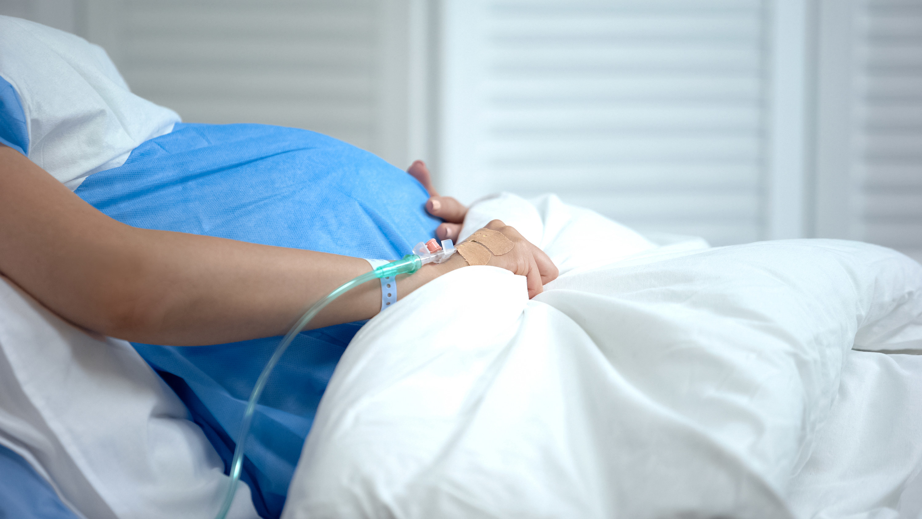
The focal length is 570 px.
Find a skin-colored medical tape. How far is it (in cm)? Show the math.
Location: (484, 246)
Edges: (458, 253), (510, 240)
Size in pixels = √((510 - 458)² + (253 - 240)²) = 54 px
Physical size ≈ 4.2 cm
Depth = focal length · physical size / size in pixels = 570 · 4.2 / 54 = 44.3 cm
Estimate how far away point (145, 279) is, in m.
0.323
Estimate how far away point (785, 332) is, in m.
0.312
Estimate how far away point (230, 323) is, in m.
0.346
